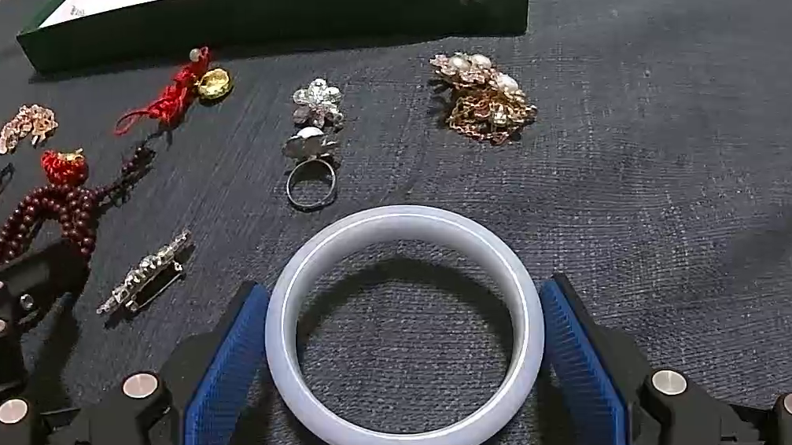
How wide is the gold brooch at pixel (492,109), so I know how far to open the claw?
=> ~2.7 centimetres
Give me the depth of the small red charm at pixel (64,169).
=> ~17.8 centimetres
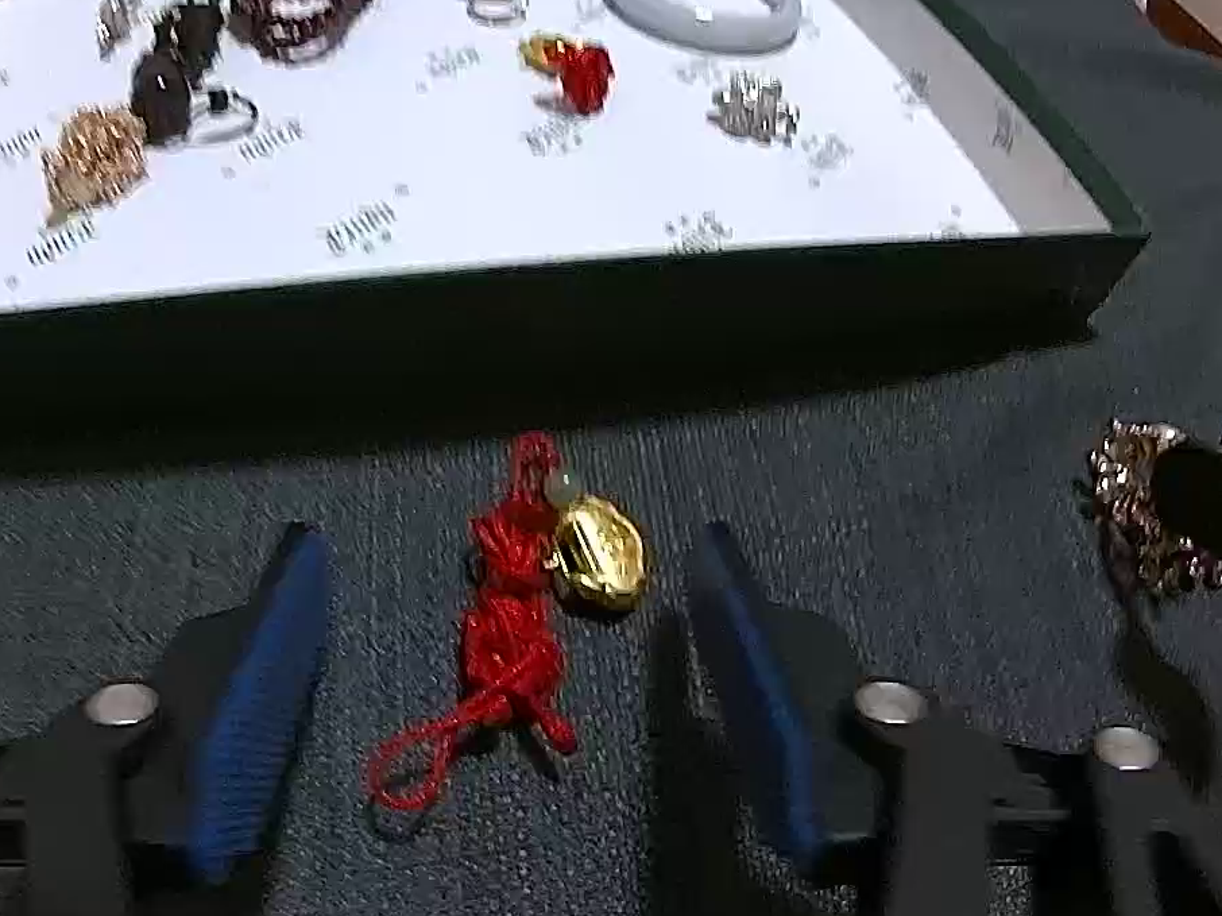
How wide is the gold pendant at pixel (595,559), so I know how far to open the claw?
=> ~1.5 centimetres
Give me the depth of the red charm at pixel (506,644).
=> ~11.6 centimetres
